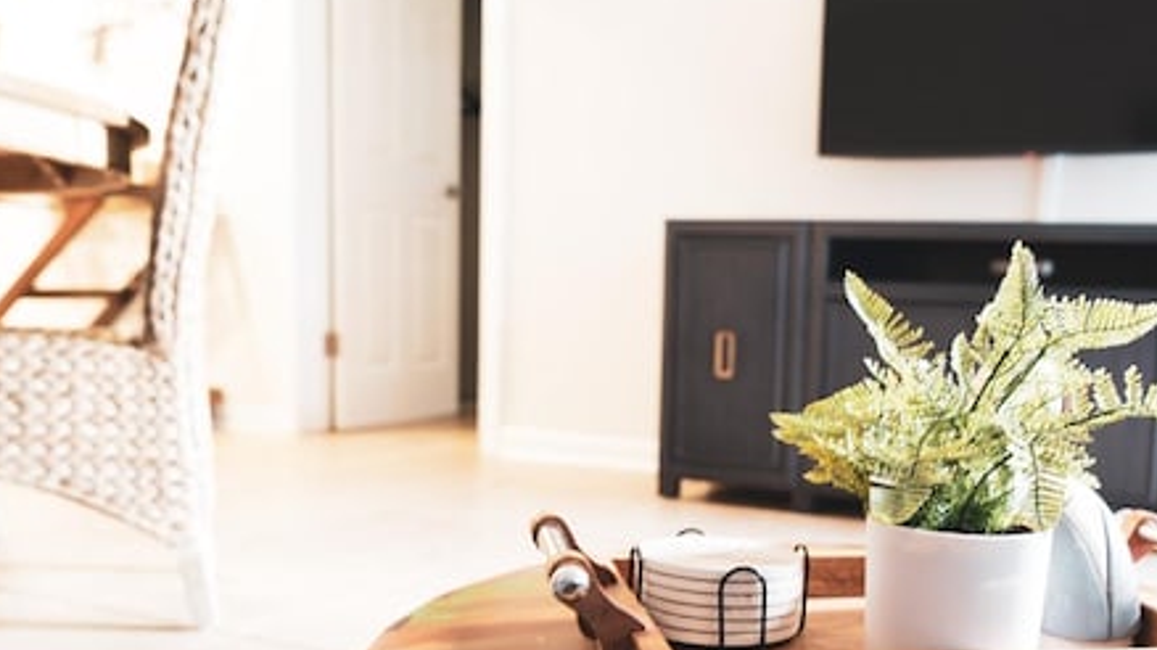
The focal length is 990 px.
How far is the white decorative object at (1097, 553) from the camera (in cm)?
63.9
